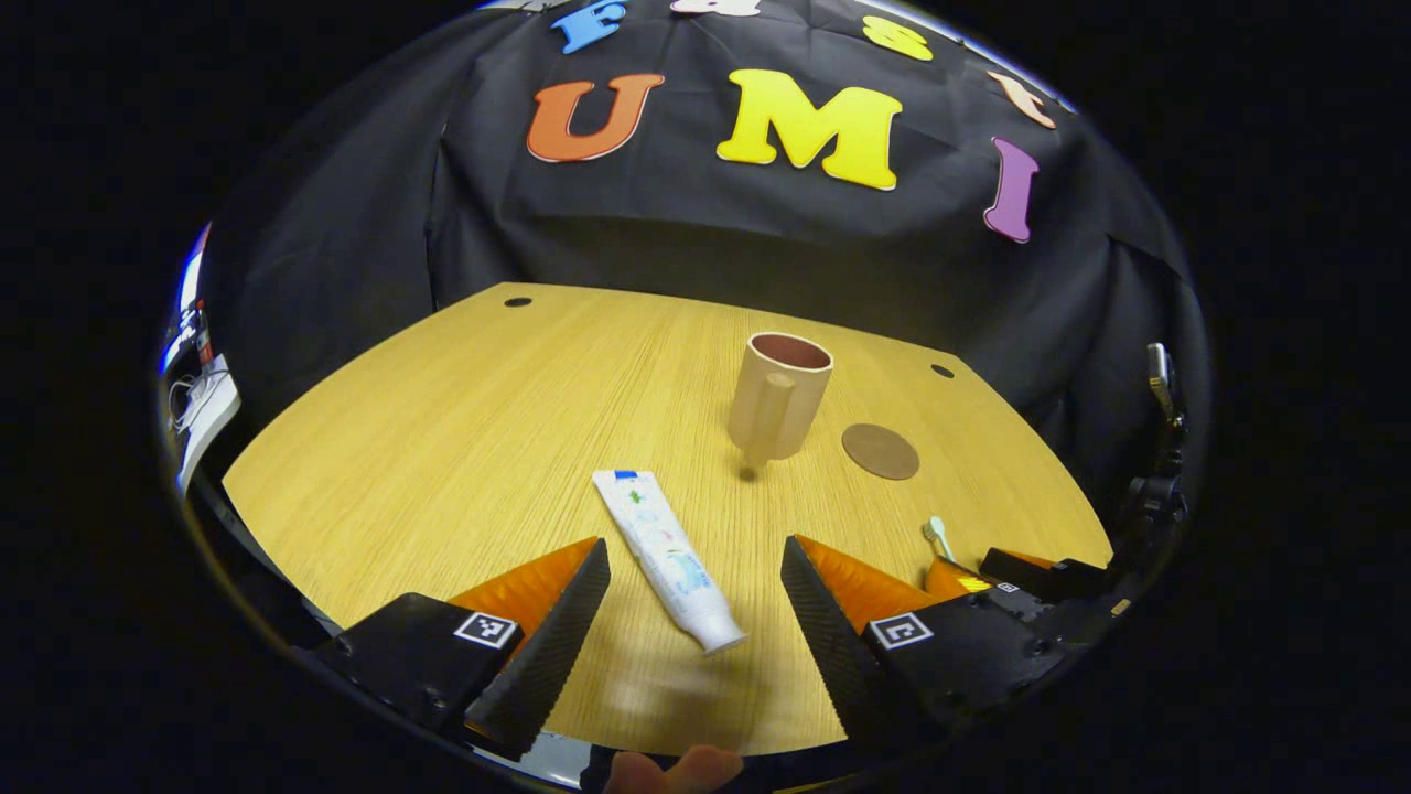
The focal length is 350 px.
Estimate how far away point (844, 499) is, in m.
0.270
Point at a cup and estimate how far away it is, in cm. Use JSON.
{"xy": [776, 406], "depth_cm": 23.4}
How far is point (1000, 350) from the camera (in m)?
0.638
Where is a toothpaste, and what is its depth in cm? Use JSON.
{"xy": [629, 489], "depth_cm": 23.0}
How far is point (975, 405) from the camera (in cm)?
47.0
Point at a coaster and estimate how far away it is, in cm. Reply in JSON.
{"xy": [879, 450], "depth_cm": 33.1}
